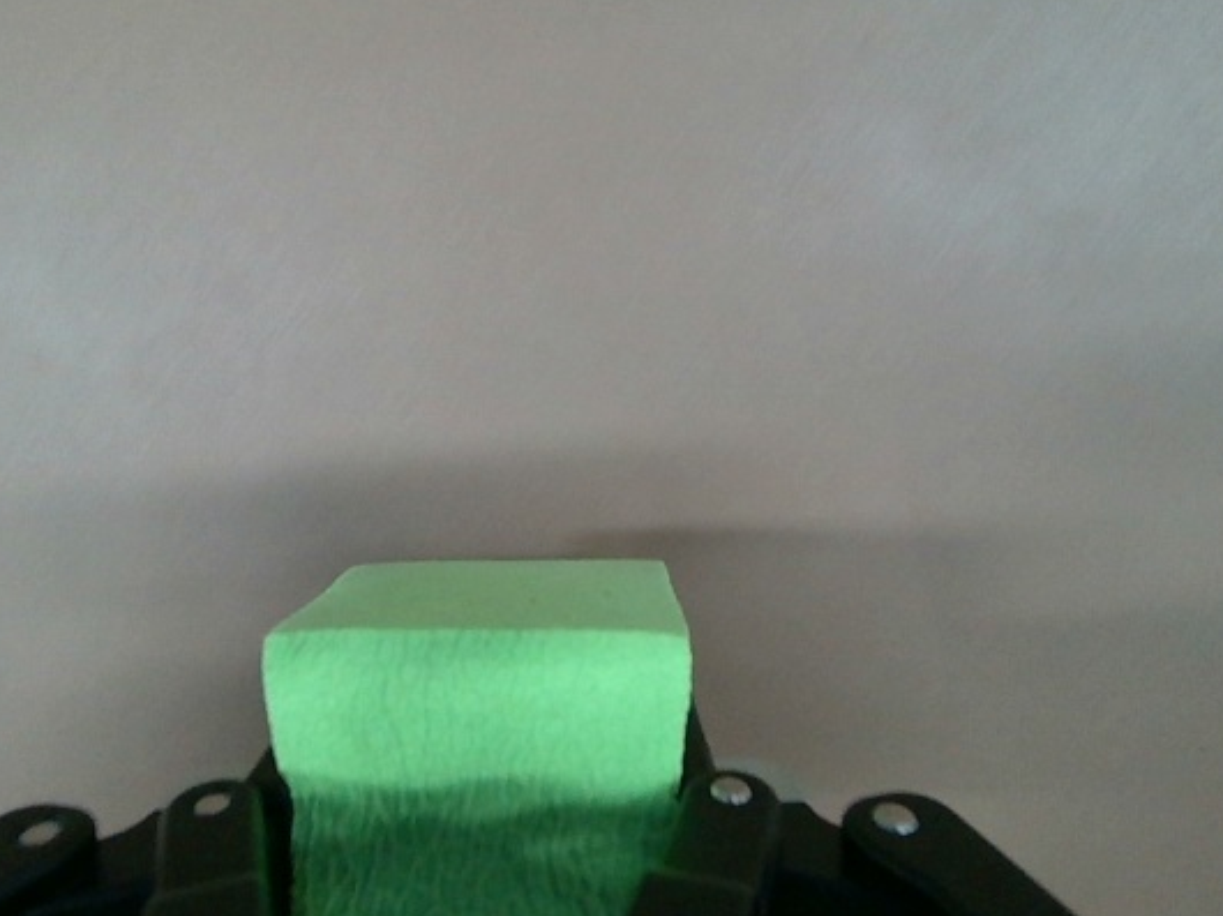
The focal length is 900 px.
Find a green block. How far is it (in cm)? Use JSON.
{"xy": [478, 716], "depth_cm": 11.3}
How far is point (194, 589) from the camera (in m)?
0.247
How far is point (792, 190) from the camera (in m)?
0.212
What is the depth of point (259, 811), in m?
0.112
